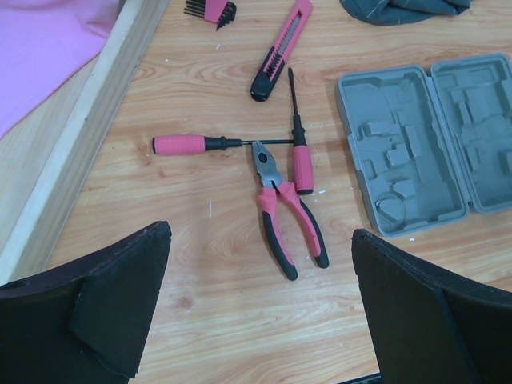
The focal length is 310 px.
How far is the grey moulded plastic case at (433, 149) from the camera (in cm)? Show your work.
Physical size ~ 19.9 cm
Edge pixels: (422, 67), (443, 224)
Apparent size = sqrt((443 - 422)**2 + (224 - 67)**2) = 158 px
Depth = focal length * physical size / apparent size = 310 * 19.9 / 158 = 39.0 cm
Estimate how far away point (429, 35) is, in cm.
43.4
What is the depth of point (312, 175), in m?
0.354
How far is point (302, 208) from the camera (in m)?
0.346
